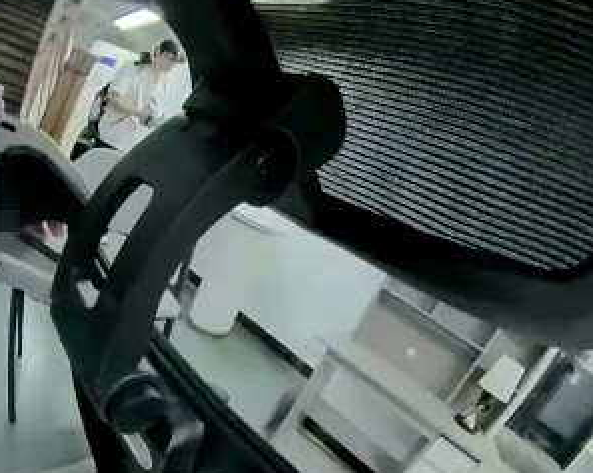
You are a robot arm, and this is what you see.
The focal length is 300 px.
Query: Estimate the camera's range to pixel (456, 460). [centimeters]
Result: 90.6 centimeters
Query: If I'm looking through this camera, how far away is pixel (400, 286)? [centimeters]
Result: 158.2 centimeters
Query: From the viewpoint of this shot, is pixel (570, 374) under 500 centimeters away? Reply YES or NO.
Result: YES
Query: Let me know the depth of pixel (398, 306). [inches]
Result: 62.3 inches
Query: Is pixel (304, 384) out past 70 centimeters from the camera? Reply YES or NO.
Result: YES
